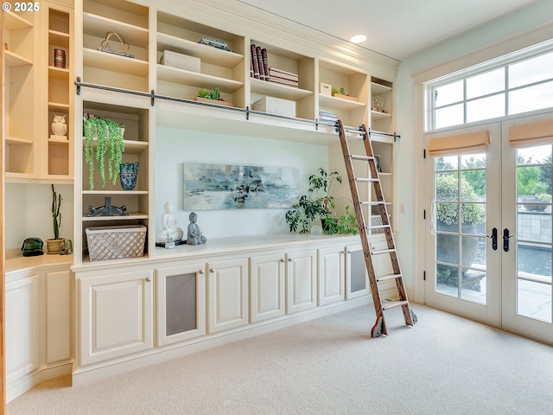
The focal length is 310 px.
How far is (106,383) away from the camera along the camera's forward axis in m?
2.21

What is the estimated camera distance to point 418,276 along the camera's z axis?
152 inches

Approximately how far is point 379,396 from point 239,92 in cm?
272

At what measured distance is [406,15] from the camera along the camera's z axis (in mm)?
2924

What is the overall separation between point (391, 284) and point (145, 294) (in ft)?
10.2

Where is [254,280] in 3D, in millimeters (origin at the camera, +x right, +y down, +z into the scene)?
(-207, 686, 2922)

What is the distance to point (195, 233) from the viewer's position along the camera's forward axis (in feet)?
9.66

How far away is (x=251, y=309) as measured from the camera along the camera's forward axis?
2.92 m

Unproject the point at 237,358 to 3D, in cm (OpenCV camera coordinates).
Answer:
(-32, 124, 255)

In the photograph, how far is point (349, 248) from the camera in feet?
11.8

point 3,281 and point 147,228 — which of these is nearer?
point 3,281

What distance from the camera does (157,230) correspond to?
9.96 ft

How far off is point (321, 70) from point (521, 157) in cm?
230

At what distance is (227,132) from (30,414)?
2.71m

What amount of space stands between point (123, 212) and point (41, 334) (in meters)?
1.02

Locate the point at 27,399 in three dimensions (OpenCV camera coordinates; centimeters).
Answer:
(-163, 125, 204)

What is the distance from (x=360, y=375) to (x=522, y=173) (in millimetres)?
2388

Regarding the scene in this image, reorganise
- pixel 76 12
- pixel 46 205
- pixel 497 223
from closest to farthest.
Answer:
pixel 76 12 → pixel 46 205 → pixel 497 223

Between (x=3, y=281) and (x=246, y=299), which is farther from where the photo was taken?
(x=246, y=299)

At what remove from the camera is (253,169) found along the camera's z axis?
3.57 m

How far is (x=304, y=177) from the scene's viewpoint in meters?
4.02

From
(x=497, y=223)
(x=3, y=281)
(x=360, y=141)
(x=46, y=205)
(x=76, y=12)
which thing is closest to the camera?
(x=3, y=281)

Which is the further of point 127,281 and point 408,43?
point 408,43
